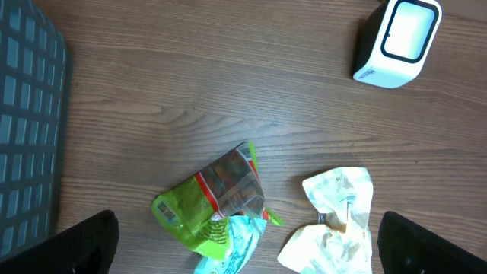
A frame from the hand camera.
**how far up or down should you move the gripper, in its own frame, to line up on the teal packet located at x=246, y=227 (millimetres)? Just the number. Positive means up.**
-190

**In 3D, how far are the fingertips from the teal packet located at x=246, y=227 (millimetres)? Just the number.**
263

